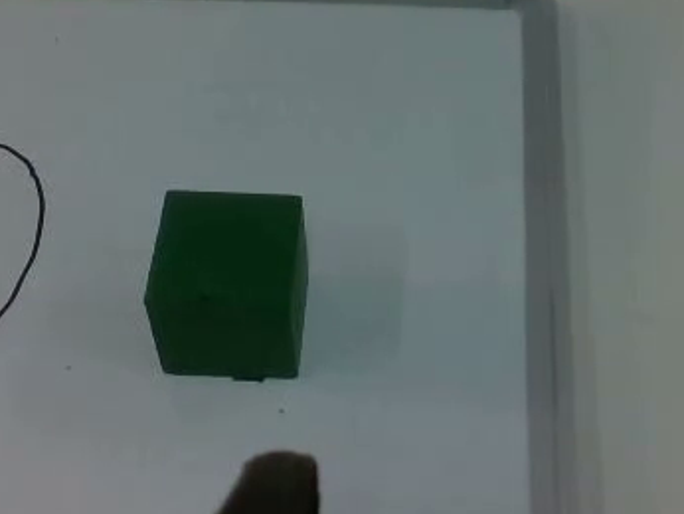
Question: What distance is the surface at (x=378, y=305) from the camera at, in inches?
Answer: 18.1

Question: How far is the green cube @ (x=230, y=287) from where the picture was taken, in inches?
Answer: 16.0

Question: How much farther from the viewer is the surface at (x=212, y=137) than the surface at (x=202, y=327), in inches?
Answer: 4.1

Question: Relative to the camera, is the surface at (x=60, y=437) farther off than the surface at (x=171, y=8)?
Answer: No.

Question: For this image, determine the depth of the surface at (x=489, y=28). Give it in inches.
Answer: 21.8

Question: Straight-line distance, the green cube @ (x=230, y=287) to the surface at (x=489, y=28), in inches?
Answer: 8.5

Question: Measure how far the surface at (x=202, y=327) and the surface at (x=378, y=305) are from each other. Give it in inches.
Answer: 3.0

